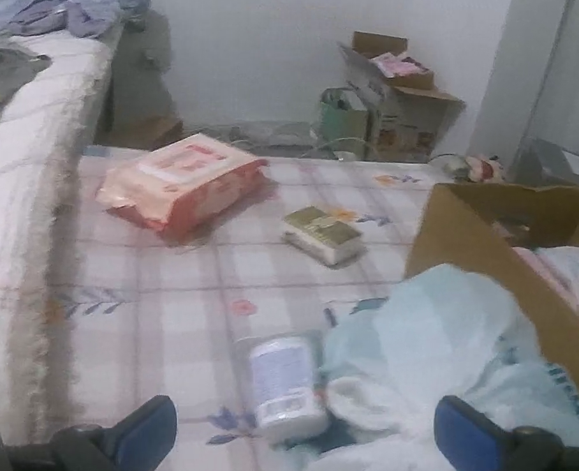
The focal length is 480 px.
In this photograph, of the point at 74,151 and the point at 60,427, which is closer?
the point at 60,427

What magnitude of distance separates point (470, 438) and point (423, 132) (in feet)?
6.237

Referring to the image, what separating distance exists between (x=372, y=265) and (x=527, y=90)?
1539 mm

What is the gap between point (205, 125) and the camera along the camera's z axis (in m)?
2.021

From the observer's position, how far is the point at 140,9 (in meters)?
1.572

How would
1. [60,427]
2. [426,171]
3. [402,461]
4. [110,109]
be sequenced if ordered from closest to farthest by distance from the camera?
[402,461] < [60,427] < [426,171] < [110,109]

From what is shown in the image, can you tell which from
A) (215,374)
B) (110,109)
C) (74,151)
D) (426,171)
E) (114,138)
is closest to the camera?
(215,374)

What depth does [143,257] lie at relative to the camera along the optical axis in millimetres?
463

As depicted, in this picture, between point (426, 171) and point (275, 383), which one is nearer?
point (275, 383)

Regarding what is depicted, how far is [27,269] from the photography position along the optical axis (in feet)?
1.107

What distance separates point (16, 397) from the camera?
24.7 cm

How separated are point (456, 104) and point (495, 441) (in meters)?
1.847

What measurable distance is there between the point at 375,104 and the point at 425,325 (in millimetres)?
1671

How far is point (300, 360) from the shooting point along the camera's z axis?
30.7 cm

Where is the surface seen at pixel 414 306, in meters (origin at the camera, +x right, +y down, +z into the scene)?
(0.084, 0.046, 0.310)

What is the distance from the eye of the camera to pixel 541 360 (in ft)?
0.889

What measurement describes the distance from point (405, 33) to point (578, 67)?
0.811 meters

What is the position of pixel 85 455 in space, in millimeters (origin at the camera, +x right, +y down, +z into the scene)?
(-42, 43, 82)

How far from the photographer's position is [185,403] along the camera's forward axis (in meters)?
0.325

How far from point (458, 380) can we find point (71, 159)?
53.2cm

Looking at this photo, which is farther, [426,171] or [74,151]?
[426,171]

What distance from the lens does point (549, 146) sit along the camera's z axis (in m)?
1.332

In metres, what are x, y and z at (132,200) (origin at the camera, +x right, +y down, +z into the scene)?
(-0.168, -0.041, 0.494)
